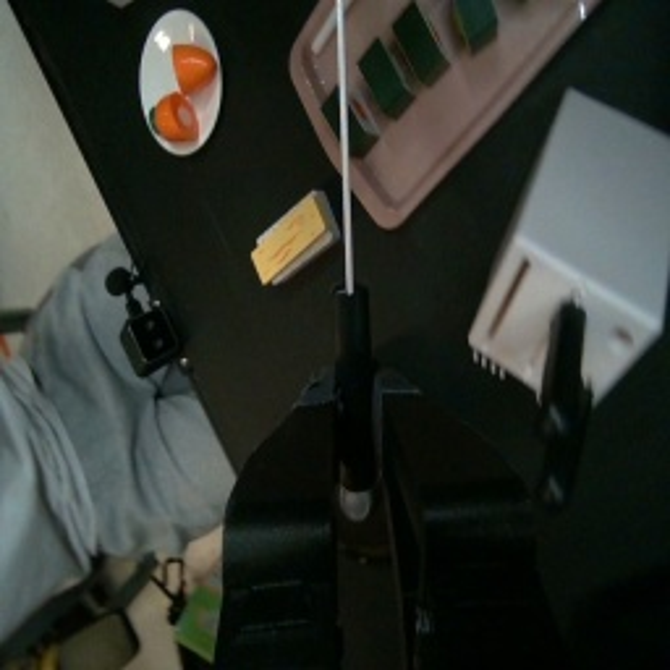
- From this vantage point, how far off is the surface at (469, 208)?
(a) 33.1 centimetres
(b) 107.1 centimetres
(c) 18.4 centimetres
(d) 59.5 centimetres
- a
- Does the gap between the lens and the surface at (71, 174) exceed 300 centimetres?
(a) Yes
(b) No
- b
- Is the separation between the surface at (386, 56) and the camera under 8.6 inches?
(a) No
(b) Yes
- a
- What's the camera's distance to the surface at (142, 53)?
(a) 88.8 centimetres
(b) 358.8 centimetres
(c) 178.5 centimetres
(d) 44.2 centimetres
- d
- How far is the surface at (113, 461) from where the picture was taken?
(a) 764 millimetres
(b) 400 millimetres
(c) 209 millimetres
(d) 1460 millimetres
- a
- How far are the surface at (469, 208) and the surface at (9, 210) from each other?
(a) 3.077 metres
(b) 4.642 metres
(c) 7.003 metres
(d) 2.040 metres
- d
